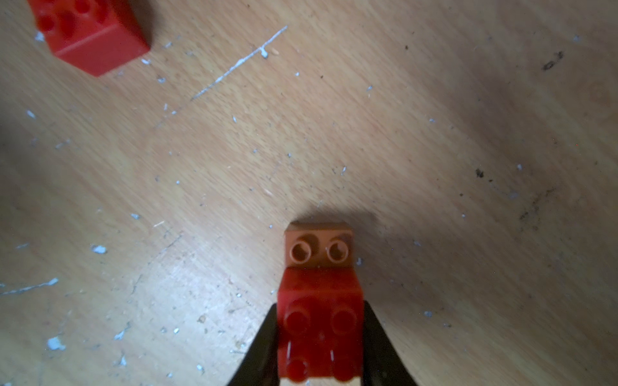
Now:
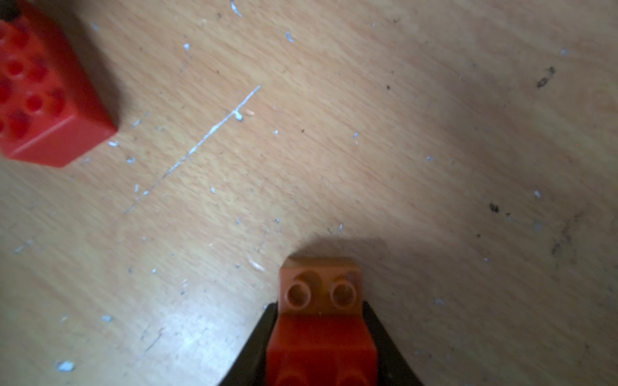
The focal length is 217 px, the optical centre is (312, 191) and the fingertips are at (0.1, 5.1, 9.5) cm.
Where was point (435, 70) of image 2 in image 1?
[453, 37]
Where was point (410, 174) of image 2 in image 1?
[412, 132]
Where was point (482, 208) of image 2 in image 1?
[470, 172]
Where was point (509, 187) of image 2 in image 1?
[496, 157]
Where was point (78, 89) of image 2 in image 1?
[117, 1]
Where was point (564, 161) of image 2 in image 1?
[550, 141]
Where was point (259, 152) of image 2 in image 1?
[280, 90]
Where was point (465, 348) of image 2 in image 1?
[432, 283]
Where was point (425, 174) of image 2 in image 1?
[425, 134]
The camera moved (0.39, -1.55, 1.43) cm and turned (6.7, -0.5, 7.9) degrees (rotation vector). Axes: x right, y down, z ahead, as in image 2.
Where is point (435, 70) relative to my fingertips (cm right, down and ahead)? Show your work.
Match in image 1: (453, 37)
Lens distortion: small, but non-square pixels can throw off triangulation
Depth by eye ≈ 11.0 cm
Right of the camera ≈ 6.3 cm
Down from the camera ≈ -5.7 cm
From the fingertips = (right, down, depth) - fingertips = (6.3, -5.7, 11.0) - (0.1, 5.1, 9.5) = (6.2, -10.8, 1.5) cm
If I closed now, would that point be between the fingertips? no
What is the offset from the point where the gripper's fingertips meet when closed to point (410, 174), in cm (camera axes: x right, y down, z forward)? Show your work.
Match in image 1: (412, 132)
Lens distortion: small, but non-square pixels can throw off triangulation
Depth by eye ≈ 10.5 cm
Right of the camera = (x - centre x) * depth / focal length = (410 - 312) * 10.5 / 217 = 4.7 cm
Down from the camera = (y - centre y) * depth / focal length = (174 - 191) * 10.5 / 217 = -0.8 cm
From the fingertips = (right, down, depth) - fingertips = (4.7, -0.8, 10.5) - (0.1, 5.1, 9.5) = (4.6, -5.9, 1.0) cm
If I closed now, would that point be between the fingertips? no
